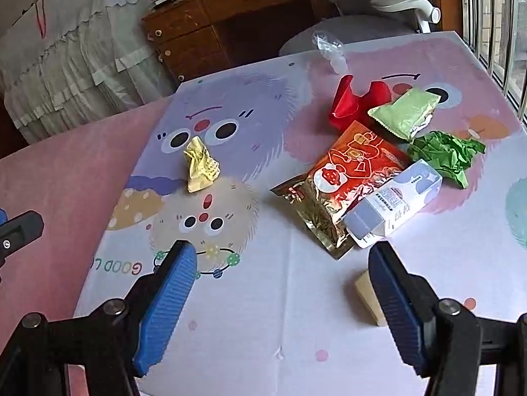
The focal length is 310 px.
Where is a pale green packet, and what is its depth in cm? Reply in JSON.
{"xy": [405, 111], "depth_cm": 40.4}
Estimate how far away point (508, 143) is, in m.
0.345
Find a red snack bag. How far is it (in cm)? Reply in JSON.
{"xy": [352, 167], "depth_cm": 37.4}
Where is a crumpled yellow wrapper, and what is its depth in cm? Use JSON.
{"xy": [200, 167], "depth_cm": 45.3}
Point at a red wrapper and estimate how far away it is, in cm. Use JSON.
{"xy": [355, 99], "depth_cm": 47.8}
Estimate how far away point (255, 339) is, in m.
0.291
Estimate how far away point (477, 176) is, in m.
0.333
